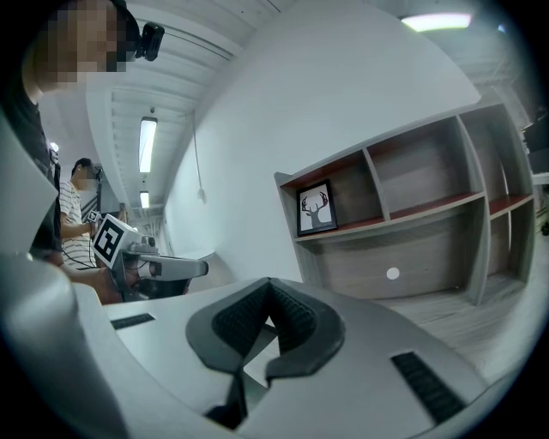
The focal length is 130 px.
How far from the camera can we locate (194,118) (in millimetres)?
1383

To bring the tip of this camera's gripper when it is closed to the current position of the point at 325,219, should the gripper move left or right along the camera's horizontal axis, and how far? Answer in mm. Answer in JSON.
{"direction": "right", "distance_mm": 190}

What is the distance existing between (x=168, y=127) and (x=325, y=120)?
2.379 m

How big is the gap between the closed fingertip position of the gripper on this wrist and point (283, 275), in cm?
66.4

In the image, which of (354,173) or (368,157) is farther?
(354,173)

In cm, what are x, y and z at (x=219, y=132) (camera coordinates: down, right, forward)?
(-75.2, -48.2, 98.3)

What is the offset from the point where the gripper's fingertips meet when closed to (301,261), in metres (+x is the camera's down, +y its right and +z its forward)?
(0.119, 0.114, 0.367)

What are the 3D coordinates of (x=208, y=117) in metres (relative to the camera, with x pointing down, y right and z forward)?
(-1.081, -0.712, 1.119)

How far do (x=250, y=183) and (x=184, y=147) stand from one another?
1.784m

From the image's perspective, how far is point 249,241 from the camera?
2.813 feet

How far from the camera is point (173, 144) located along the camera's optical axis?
187.6 centimetres

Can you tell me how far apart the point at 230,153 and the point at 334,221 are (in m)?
0.876

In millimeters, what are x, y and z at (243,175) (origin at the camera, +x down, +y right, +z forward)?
(-277, -201, 827)

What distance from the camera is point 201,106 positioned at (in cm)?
124.5

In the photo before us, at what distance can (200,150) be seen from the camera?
1254 mm

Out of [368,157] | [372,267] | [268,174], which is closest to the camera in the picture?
[368,157]

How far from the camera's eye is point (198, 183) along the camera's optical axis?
132.6 cm

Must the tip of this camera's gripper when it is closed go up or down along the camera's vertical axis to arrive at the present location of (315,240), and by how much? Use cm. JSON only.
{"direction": "down", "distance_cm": 4.9}

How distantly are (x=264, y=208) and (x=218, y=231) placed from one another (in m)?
0.620

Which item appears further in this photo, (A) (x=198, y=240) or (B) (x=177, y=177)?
(B) (x=177, y=177)

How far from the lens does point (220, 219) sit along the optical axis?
1.075 meters

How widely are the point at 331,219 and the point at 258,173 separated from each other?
50.0 centimetres

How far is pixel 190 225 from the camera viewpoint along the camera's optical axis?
1.661 metres

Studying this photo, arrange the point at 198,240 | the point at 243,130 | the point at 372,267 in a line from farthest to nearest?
the point at 198,240
the point at 243,130
the point at 372,267

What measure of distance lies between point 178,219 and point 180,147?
1.278m

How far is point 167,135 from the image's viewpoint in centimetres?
160.8

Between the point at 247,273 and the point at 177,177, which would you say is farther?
the point at 177,177
